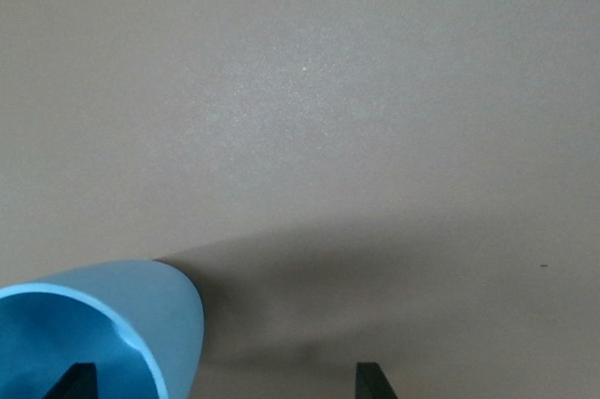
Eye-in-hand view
Operator: how much do we shift the wrist sideways to center the fingers on the blue cup at column 129, row 317
(Unit: m)
Robot: left: 0.028
Operator: Tell me the up/down offset of the blue cup at column 129, row 317 relative to the end effector's line of sight in the wrist image. (Unit: m)
Robot: up: 0.031
